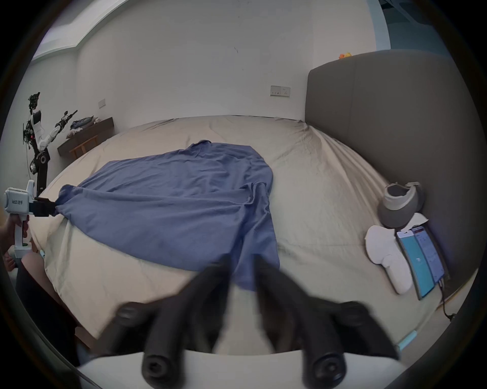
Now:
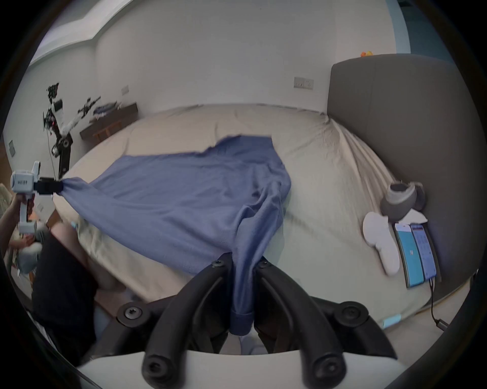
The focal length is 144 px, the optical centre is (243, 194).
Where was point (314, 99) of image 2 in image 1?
[291, 108]
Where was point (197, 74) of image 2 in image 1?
[173, 86]
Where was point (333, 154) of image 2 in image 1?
[317, 161]
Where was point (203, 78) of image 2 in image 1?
[178, 90]
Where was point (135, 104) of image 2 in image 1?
[111, 119]
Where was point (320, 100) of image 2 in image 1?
[297, 108]
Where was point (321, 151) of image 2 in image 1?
[304, 158]
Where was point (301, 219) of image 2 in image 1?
[291, 245]
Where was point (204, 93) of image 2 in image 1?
[179, 106]
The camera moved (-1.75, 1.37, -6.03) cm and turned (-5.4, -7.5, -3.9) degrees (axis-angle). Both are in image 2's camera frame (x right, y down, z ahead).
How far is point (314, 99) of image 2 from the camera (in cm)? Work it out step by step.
Match in image 1: (291, 108)
Lens distortion: too large to triangulate
Estimated depth: about 101.9 cm
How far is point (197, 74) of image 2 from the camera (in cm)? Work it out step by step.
Match in image 1: (173, 86)
Lens distortion: too large to triangulate
Estimated depth: about 103.8 cm
